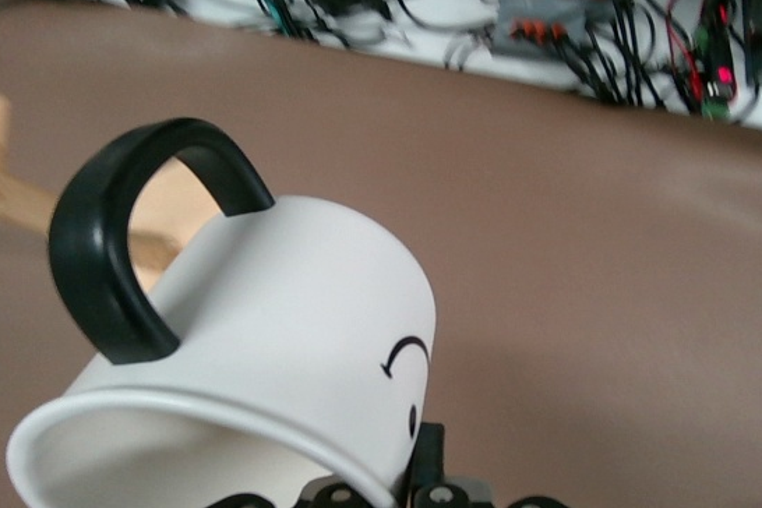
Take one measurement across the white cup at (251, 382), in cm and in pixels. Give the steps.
Physical size ≈ 7.7 cm
Endpoints: (92, 361), (422, 405)
Apparent size = sqrt((422 - 92)^2 + (405 - 361)^2) = 333 px
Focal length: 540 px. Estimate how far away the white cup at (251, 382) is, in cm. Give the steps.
Depth = focal length * physical size / apparent size = 540 * 7.7 / 333 = 12.5 cm
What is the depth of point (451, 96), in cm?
58.0
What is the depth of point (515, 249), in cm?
55.7
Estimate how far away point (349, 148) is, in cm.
56.6
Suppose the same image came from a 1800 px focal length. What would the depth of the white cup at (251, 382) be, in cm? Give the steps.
Depth = focal length * physical size / apparent size = 1800 * 7.7 / 333 = 41.6 cm
